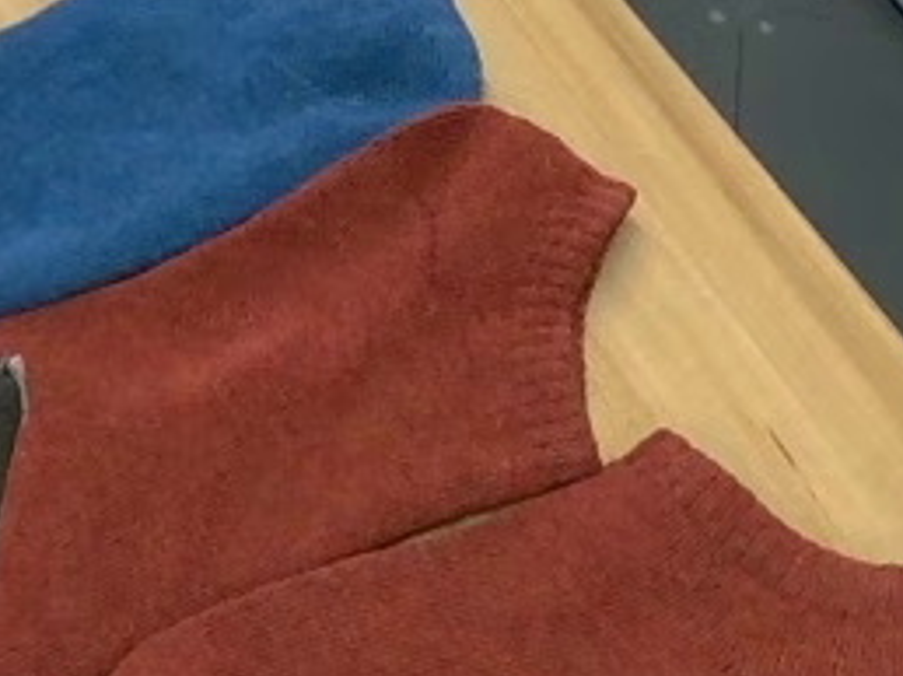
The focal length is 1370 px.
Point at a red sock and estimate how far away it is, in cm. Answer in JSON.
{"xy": [351, 376], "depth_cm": 30.4}
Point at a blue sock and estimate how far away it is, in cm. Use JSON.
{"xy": [47, 159], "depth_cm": 32.7}
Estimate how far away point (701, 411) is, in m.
0.325
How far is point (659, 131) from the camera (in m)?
0.367
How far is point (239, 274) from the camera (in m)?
0.311
